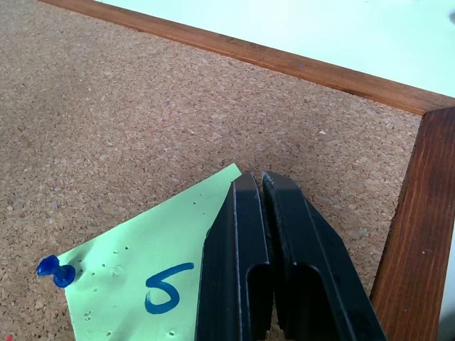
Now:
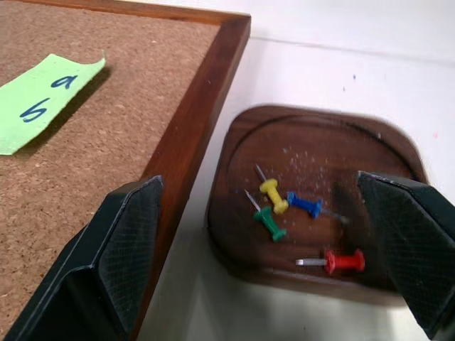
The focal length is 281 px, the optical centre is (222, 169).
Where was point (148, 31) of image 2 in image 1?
[314, 110]
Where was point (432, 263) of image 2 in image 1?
on the gripper
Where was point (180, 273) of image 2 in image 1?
out of view
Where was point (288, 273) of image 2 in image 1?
out of view
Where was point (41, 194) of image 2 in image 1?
out of view
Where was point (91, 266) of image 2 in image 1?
on the gripper
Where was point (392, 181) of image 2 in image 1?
on the gripper
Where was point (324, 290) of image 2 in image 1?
out of view
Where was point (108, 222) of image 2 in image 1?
on the gripper
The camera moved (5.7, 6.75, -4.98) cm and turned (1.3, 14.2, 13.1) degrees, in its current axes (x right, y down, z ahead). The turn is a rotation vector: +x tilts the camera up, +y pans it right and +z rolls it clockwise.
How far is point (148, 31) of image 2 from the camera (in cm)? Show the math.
Match in image 1: (314, 110)
Lens distortion: small
Corrected for the turn = (314, 110) rotated by (-1.3, -14.2, -13.1) degrees = (228, 108)
Parallax in x = 228 - 148 = 80 px
Pixels from centre = 228 - 222 = 6 px
Depth = (focal length · move right - pixels from centre · move ahead) / parallax = (281 · 5.7 - 6 · (-4.98)) / 80 = (1601.7 - (-29.88)) / 80 = 1631.58 / 80 = 20.4 cm
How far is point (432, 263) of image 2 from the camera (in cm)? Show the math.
Match in image 1: it moves with the camera, so can't triangulate
Depth by eye ≈ 6.5 cm
